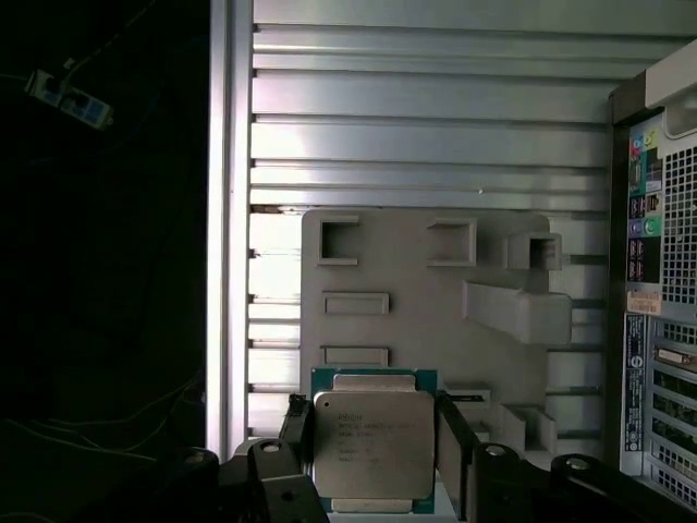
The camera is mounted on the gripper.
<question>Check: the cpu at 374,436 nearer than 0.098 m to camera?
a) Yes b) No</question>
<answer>b</answer>
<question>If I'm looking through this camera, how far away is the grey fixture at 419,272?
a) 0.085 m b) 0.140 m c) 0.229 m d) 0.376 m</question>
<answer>d</answer>
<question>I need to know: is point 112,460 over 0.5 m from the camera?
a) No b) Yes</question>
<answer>b</answer>
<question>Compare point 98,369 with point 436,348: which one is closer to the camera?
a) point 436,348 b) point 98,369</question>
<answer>a</answer>
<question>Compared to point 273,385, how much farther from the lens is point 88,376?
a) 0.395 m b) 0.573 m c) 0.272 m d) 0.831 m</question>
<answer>d</answer>
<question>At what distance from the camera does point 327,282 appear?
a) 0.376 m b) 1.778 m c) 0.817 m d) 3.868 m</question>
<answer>a</answer>
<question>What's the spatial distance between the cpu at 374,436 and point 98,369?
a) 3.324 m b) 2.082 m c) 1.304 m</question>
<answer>c</answer>
